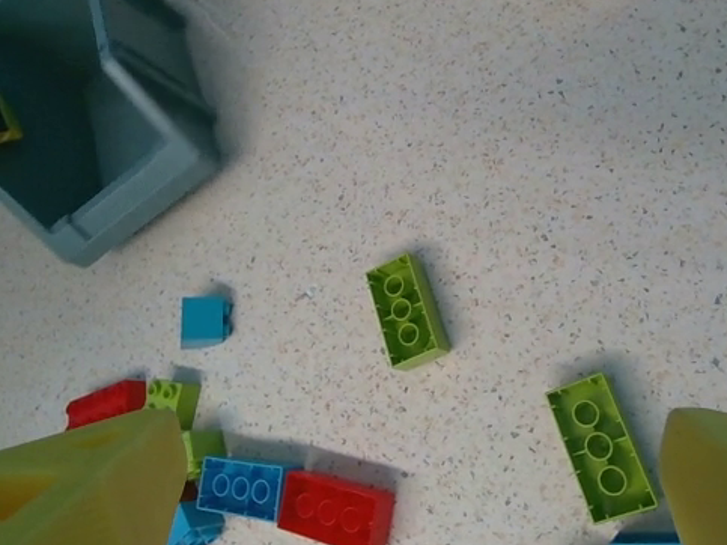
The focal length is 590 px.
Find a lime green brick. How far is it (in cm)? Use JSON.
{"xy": [166, 393], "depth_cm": 41.8}
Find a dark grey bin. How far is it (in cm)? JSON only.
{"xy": [83, 50], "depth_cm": 57.8}
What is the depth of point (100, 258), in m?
0.479
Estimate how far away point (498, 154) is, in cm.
38.4
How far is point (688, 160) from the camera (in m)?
0.329
